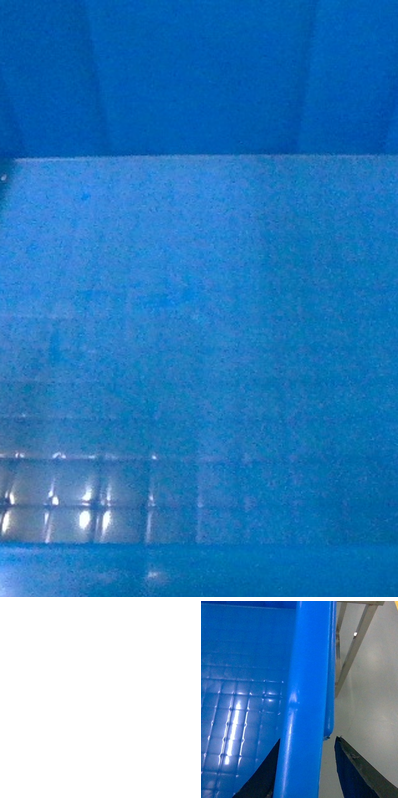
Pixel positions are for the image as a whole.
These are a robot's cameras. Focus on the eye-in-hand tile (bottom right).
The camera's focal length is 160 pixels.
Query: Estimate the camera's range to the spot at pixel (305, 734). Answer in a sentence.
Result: That's 6.8 centimetres.
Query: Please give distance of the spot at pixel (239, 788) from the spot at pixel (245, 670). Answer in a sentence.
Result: My estimate is 15.6 centimetres.
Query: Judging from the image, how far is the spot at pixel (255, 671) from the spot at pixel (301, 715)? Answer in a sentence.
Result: I get 19.2 centimetres.
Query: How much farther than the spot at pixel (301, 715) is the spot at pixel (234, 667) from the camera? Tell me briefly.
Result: About 17.6 centimetres.
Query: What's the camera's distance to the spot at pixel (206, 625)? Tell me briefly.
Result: 26.1 centimetres, roughly.
